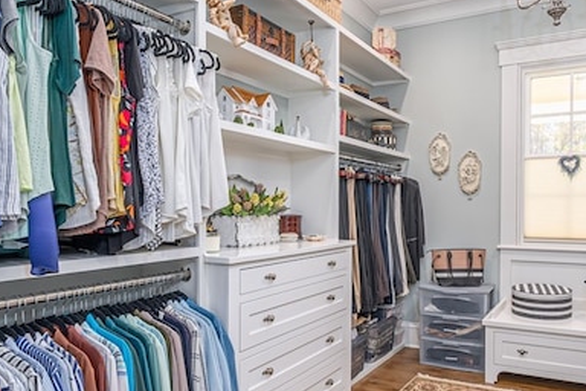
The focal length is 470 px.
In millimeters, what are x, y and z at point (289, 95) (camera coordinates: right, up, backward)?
(-7, 616, -2977)

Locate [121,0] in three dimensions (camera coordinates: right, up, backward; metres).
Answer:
(-0.58, 0.67, -1.77)

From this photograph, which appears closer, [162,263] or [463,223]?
[162,263]

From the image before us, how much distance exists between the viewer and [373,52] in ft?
10.7

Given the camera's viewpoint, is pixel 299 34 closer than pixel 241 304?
No

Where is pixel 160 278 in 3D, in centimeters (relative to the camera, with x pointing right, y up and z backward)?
(-48, -32, -187)

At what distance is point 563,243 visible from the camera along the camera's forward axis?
3199 mm

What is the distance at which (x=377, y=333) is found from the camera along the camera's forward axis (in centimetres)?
339

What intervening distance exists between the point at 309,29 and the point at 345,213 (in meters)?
1.14

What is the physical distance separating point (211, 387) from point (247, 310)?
0.33 metres

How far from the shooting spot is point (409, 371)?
10.6 feet

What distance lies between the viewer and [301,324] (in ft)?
7.57

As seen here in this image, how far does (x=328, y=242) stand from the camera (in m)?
2.69

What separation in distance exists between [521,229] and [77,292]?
2.99 meters

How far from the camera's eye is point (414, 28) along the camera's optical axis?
390cm

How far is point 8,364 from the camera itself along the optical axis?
1.33 metres

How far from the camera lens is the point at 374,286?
124 inches

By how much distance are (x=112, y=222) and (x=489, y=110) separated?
297 centimetres

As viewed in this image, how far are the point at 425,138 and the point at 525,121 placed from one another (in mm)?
805

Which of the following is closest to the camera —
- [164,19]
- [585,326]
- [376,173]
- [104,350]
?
[104,350]

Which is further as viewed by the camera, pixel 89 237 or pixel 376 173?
pixel 376 173

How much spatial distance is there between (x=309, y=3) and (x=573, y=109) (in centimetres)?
212

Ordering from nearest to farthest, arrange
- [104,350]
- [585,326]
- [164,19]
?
[104,350] → [164,19] → [585,326]
